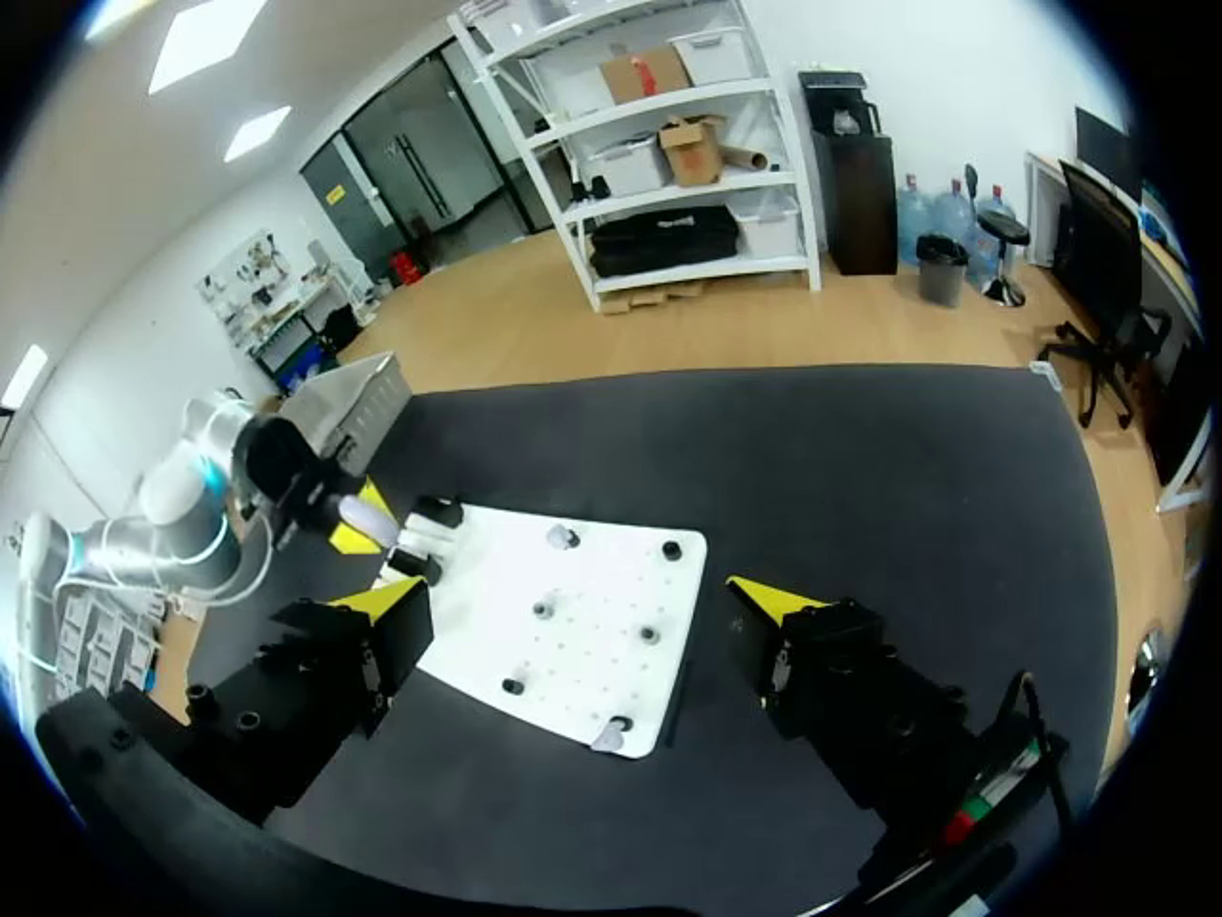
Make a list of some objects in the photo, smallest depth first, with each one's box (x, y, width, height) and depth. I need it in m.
1. white perforated board: [399, 504, 307, 254], 0.261 m
2. white plastic basket: [279, 353, 132, 121], 0.504 m
3. black cabinet: [813, 132, 84, 143], 1.151 m
4. cardboard box: [659, 117, 65, 70], 1.236 m
5. white metal shelf: [563, 166, 231, 59], 1.332 m
6. white storage bin: [590, 132, 80, 65], 1.412 m
7. white storage bin: [727, 191, 75, 67], 1.484 m
8. white metal shelf: [594, 254, 214, 40], 1.682 m
9. black bag: [592, 204, 147, 73], 1.838 m
10. black bag: [319, 306, 42, 49], 3.758 m

